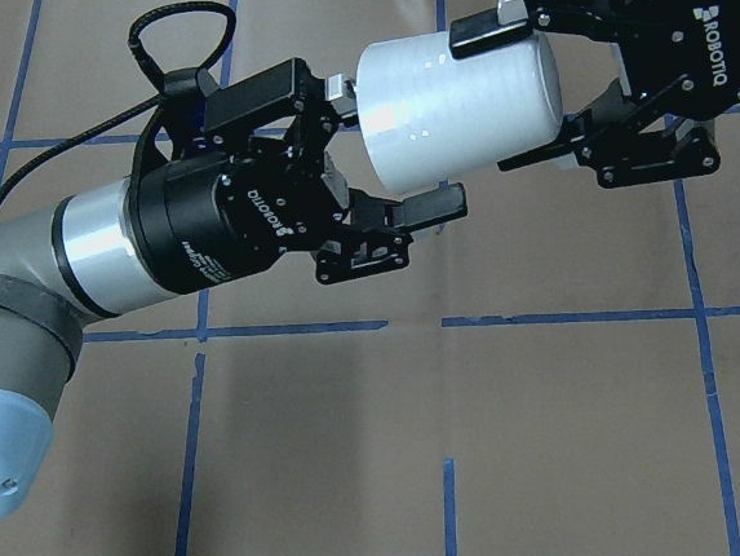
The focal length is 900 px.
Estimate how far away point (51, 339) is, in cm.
50.1
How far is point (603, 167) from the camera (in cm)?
44.8
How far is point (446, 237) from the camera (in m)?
0.917
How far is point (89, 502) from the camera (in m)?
0.831
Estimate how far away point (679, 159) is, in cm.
44.1
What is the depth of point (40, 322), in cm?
49.9
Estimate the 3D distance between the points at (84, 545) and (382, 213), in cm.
46.8
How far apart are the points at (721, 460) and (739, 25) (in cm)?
52.2
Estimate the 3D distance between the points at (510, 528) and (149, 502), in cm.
33.1
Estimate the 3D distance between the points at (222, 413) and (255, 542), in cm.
13.1
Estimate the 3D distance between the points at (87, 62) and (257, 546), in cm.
61.0
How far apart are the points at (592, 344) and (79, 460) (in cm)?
49.6
